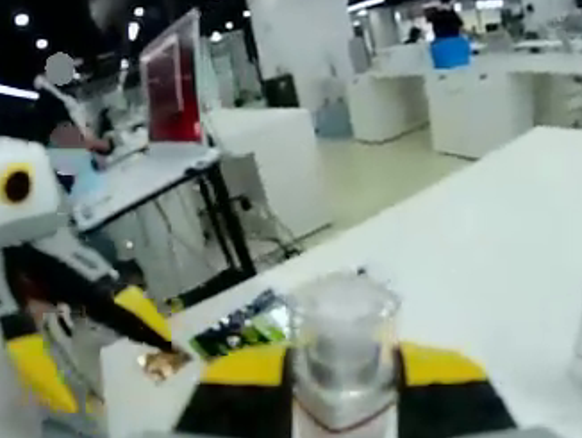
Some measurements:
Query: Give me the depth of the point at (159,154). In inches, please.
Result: 29.0
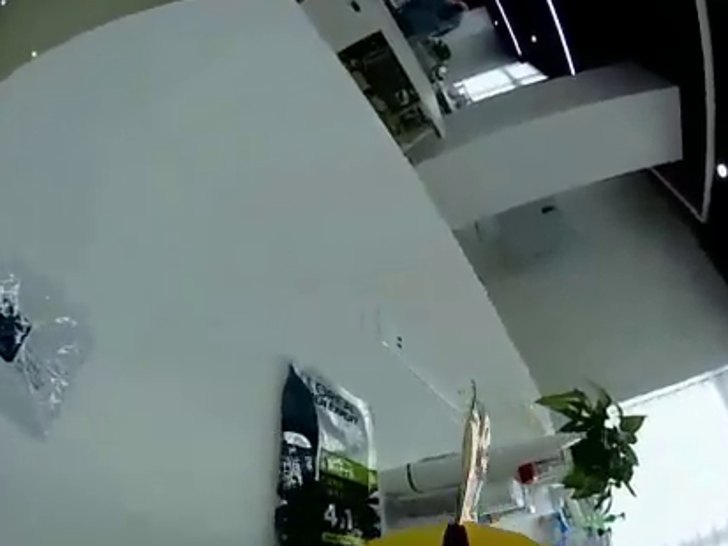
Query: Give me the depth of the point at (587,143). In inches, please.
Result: 87.2
